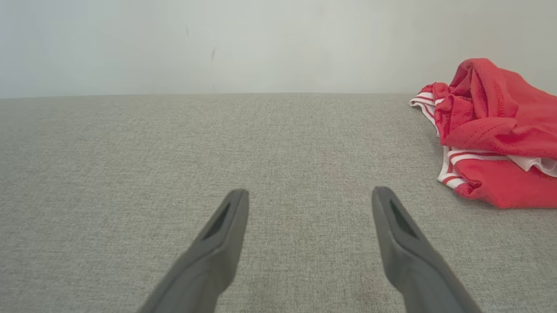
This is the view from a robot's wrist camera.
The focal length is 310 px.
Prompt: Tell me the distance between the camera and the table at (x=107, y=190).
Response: Its depth is about 23.1 cm.

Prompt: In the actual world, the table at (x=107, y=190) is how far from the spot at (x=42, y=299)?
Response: They're about 7.9 cm apart.

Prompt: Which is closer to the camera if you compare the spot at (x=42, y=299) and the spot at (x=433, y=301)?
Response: The spot at (x=433, y=301).

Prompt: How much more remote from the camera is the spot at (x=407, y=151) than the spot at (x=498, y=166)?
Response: Approximately 5.1 cm.

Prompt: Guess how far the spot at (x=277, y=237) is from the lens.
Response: Maybe 18.8 cm.

